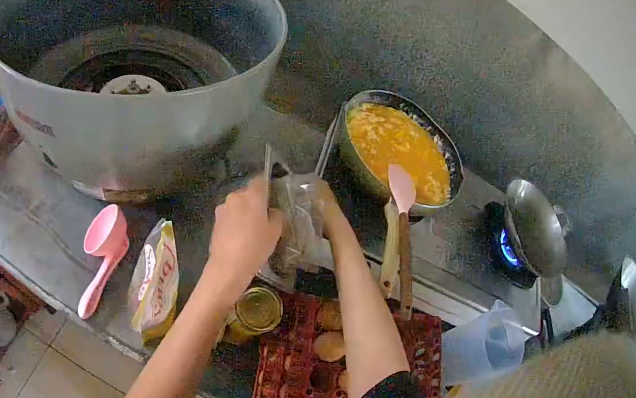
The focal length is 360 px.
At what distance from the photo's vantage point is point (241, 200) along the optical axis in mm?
387

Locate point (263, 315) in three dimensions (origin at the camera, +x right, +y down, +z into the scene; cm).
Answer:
(-7.5, 17.4, 51.4)

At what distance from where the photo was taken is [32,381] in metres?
0.945

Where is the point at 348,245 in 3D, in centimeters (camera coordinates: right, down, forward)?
(4.3, 6.1, 47.9)

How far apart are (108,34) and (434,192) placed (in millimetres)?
729

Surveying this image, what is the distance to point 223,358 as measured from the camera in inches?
20.21

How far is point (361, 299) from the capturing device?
1.406ft

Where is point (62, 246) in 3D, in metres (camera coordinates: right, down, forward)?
(-0.451, 0.095, 0.523)

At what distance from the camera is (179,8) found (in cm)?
58.1

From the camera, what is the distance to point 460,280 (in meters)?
0.733

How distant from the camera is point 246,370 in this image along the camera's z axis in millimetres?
505

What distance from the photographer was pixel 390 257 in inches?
20.42

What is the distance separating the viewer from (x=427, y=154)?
767mm

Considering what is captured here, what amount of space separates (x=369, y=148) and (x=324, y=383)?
0.429 m

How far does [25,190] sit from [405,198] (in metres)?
0.719
